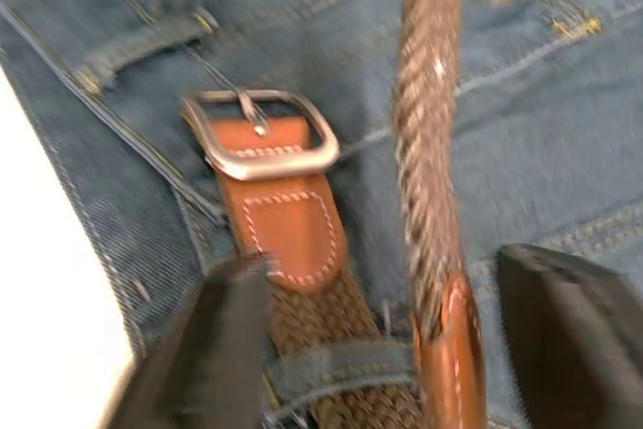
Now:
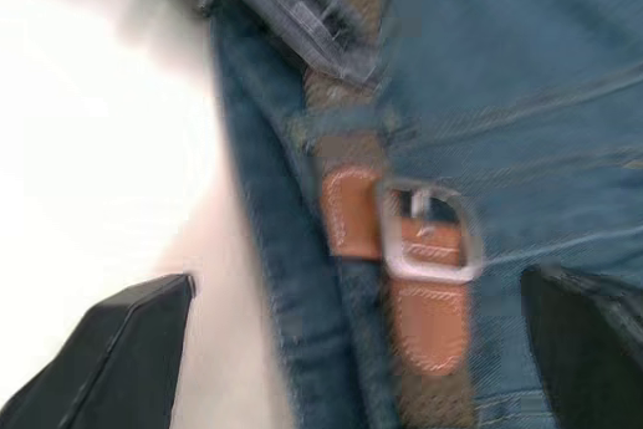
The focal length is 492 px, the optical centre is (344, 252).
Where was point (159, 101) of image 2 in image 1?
out of view
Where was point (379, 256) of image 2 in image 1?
[212, 167]
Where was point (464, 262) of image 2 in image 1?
[317, 146]
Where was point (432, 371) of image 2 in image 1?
[305, 279]
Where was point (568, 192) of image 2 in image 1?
hidden
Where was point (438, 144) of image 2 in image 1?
[271, 36]
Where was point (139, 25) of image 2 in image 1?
out of view
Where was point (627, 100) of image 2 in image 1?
out of view
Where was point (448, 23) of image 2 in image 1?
out of view
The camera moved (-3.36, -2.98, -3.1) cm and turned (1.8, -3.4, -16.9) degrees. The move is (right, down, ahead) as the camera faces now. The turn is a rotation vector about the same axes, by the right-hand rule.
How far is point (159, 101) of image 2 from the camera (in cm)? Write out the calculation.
Same point in image 1: out of view, so can't triangulate
Depth by eye ≈ 21.6 cm
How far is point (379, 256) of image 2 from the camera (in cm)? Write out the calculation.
Same point in image 1: (212, 167)
Lens distortion: small
With the camera's turn undone = (212, 167) rotated by (-1.8, 3.4, 16.9) degrees = (271, 154)
Disparity in x = 271 - 379 = -108 px
Pixels from centre = 271 - 344 = -73 px
Depth = (focal length · move right - pixels from centre · move ahead) / disparity = (492 · (-3.36) - (-73) · (-3.1)) / (-108) = (-1653.12 - 226.3) / (-108) = -1879.42 / (-108) = 17.4 cm
